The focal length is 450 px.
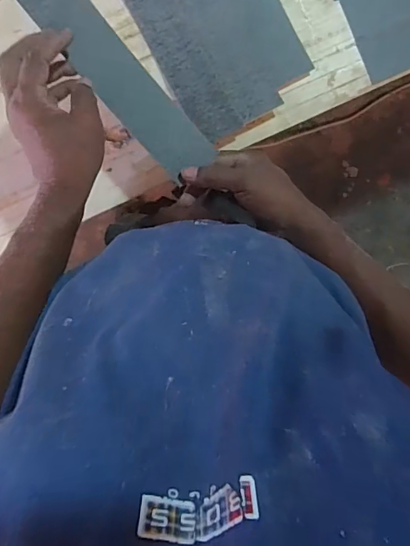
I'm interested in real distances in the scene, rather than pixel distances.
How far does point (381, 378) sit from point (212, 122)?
344 mm

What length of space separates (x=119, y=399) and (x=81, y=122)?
241mm

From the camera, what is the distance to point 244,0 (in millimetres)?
493

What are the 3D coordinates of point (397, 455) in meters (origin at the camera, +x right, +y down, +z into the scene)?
(0.092, 0.082, 0.223)

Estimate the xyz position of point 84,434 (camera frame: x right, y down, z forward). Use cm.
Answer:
(-5.6, 7.3, 23.4)

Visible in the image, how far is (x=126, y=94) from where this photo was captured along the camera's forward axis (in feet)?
1.428

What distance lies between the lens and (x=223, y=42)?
50.2 cm

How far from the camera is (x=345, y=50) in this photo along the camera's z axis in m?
0.512

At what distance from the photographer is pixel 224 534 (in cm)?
19.9

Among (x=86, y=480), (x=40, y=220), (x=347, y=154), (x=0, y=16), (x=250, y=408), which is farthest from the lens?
(x=347, y=154)

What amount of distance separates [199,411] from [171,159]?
280mm

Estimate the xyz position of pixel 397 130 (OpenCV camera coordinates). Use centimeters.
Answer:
(64.1, -48.2, 138.6)

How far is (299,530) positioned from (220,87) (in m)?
0.450

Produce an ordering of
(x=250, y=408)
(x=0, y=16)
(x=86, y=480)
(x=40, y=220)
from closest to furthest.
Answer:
1. (x=86, y=480)
2. (x=250, y=408)
3. (x=40, y=220)
4. (x=0, y=16)

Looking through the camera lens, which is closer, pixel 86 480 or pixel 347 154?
pixel 86 480

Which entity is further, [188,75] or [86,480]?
[188,75]

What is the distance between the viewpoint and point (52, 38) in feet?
1.223

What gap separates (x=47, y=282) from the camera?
0.402m

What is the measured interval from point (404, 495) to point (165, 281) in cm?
19.8

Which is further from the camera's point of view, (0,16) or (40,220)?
(0,16)

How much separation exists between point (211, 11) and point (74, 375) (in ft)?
1.446

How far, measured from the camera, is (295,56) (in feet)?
1.635

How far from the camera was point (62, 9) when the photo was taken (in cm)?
39.9
